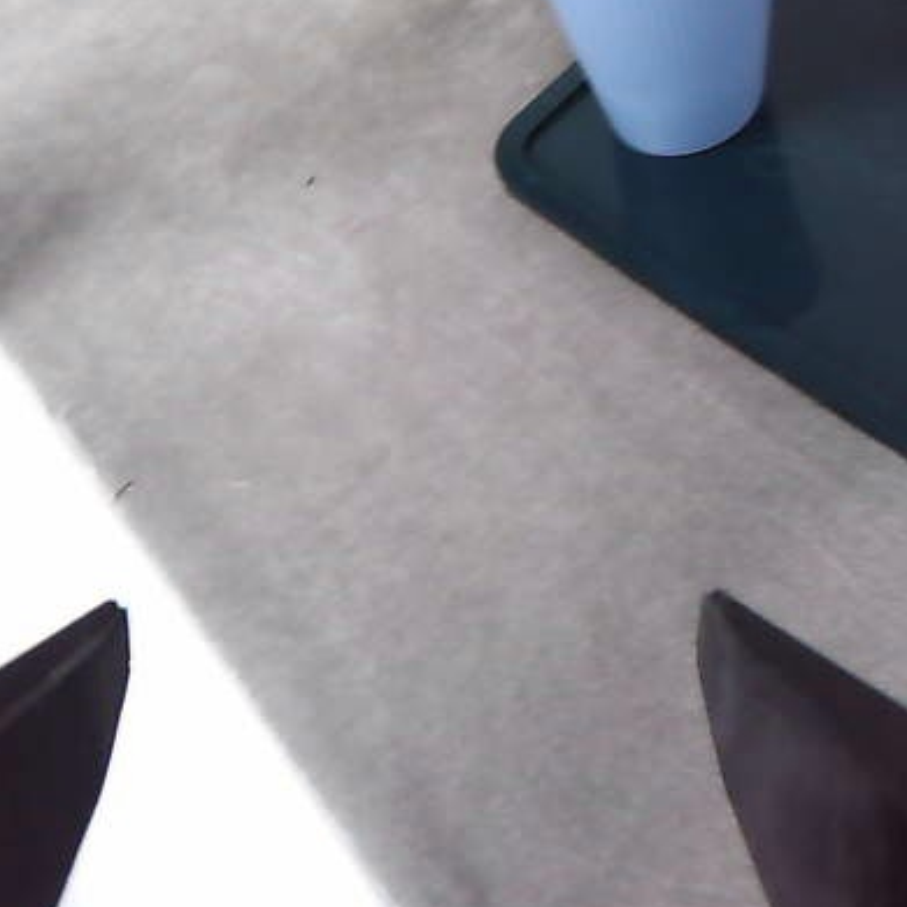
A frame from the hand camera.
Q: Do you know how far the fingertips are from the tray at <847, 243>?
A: approx. 27.0cm
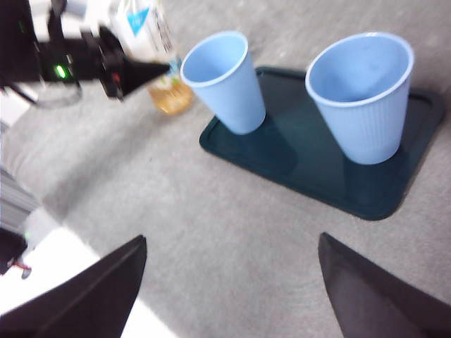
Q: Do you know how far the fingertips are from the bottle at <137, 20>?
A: approx. 35.9cm
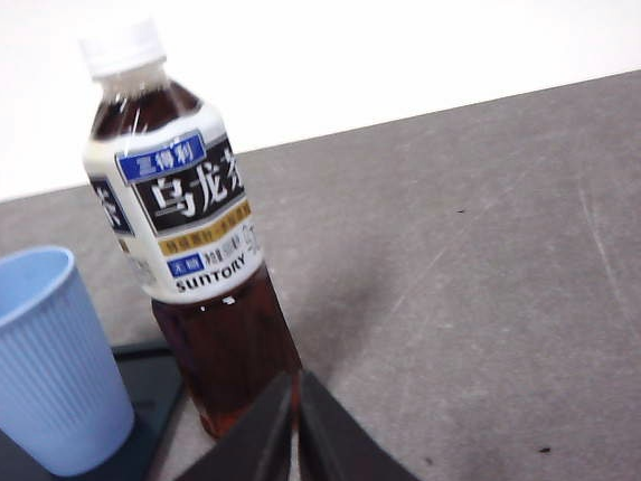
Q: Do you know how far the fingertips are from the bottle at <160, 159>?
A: approx. 10.5cm
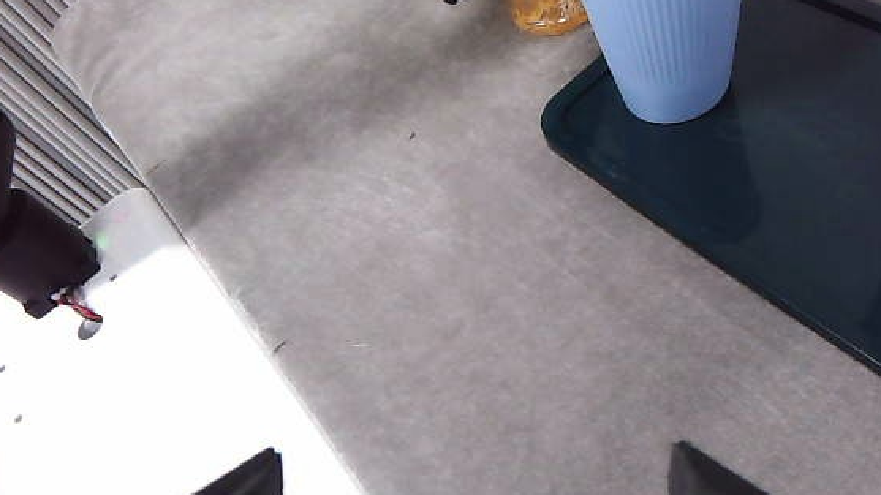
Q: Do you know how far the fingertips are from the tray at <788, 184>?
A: approx. 27.2cm
